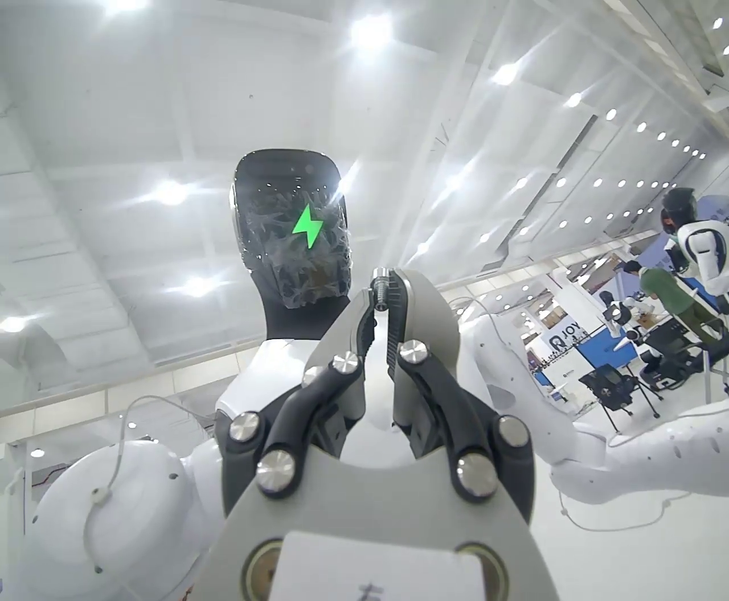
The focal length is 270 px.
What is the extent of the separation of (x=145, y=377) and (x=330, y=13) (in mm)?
5717

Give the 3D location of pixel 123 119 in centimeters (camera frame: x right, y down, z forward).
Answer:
(-263.9, -175.7, 265.8)

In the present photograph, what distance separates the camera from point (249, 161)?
1.116ft

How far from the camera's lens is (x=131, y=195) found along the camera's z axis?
10.022 ft

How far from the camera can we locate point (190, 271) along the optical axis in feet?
12.616

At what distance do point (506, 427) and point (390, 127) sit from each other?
13.799 feet

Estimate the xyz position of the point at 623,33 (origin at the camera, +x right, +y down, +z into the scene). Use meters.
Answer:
(3.663, -3.704, 3.617)

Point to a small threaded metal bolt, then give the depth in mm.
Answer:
(380,289), 127 mm

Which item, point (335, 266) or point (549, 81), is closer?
point (335, 266)

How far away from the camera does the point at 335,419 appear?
81 mm

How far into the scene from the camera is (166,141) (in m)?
2.921

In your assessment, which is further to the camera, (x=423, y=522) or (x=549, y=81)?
(x=549, y=81)

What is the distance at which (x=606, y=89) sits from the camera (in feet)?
13.818

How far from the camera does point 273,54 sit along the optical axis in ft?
9.095

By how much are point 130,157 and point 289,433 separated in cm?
419.3

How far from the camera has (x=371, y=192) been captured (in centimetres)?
422.1

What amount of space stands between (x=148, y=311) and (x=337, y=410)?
5215 mm

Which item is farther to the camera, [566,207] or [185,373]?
[566,207]
